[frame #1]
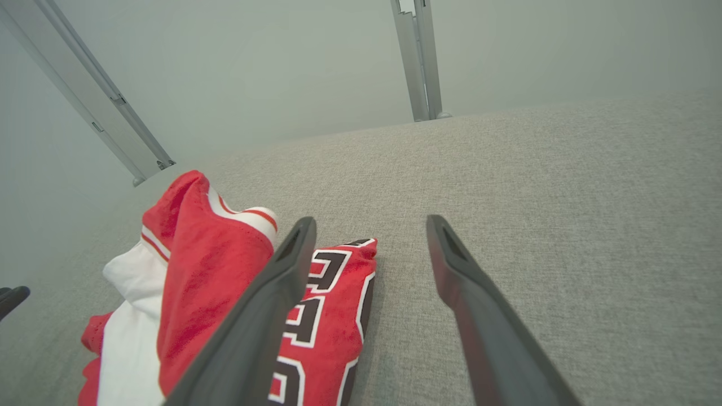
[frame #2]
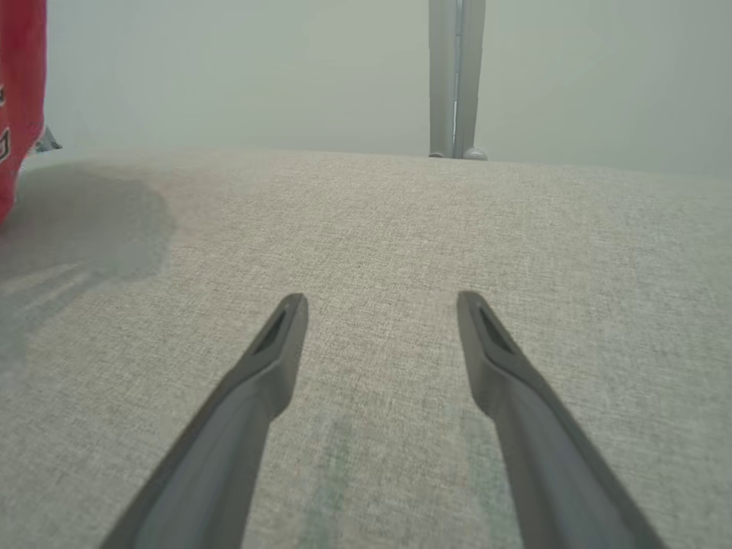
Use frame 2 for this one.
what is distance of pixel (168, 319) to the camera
188 millimeters.
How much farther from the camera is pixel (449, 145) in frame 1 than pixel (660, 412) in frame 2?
171 millimeters.
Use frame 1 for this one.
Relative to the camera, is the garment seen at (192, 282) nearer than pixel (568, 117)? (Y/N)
Y.
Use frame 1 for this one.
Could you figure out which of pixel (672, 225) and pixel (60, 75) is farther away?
Pixel (60, 75).
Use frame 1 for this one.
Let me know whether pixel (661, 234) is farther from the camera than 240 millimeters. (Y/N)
N.
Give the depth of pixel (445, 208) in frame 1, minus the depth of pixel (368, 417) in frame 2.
84 millimeters.
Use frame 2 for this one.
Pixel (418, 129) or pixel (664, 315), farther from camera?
Pixel (418, 129).
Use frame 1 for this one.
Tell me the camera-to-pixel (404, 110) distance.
687 millimeters.
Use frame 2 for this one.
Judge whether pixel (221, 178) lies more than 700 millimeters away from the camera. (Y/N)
N.
